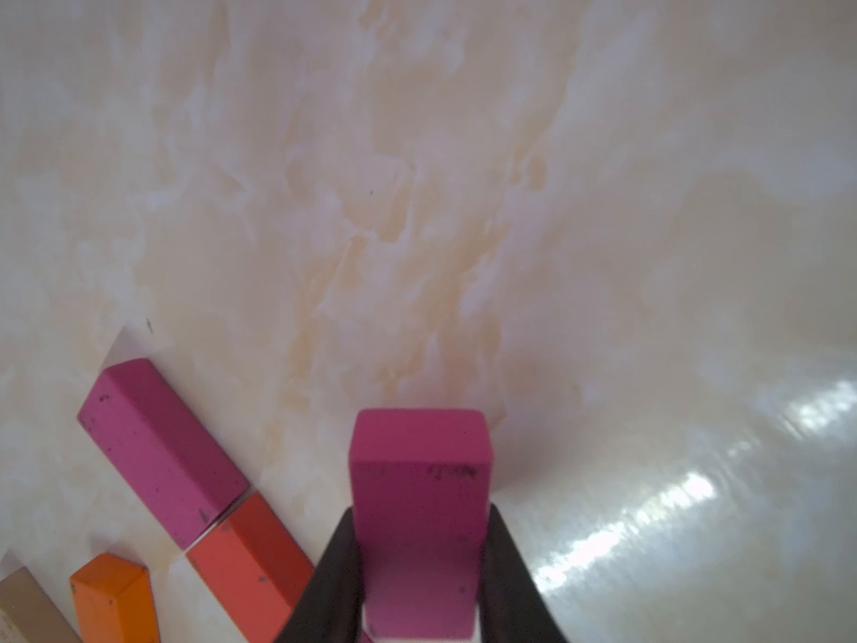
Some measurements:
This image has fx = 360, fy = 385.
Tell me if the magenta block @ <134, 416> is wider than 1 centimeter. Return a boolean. True
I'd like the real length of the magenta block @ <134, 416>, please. ~6.0 centimeters.
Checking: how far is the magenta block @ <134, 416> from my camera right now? ~12.2 centimeters.
